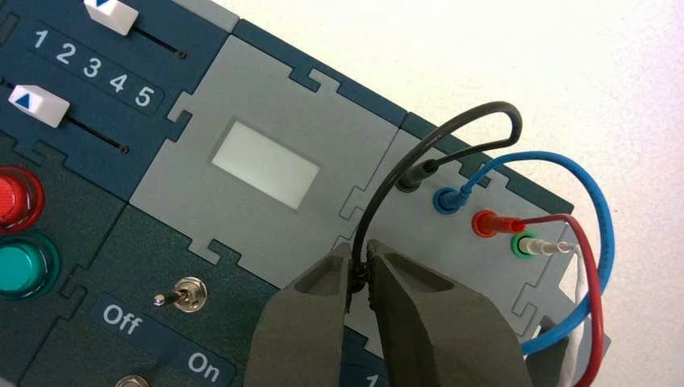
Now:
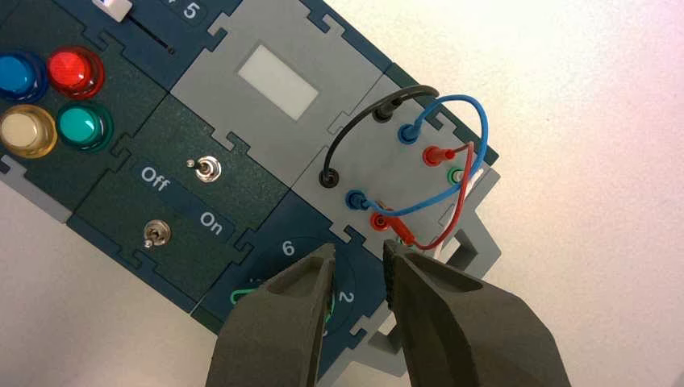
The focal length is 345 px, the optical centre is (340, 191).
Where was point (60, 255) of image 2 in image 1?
out of view
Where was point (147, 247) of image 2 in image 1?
out of view
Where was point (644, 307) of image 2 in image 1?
out of view
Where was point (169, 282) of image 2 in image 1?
out of view
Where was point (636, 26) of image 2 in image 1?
out of view
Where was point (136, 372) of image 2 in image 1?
out of view
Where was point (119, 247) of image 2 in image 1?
out of view
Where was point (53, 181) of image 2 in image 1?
out of view
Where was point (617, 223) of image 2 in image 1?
out of view
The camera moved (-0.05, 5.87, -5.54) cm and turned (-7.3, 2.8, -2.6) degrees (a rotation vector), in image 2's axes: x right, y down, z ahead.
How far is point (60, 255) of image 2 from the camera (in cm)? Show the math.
Match in image 1: out of view, so can't triangulate
Depth ≈ 30.1 cm
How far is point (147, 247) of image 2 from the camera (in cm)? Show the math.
Match in image 1: out of view, so can't triangulate
Depth ≈ 22.5 cm
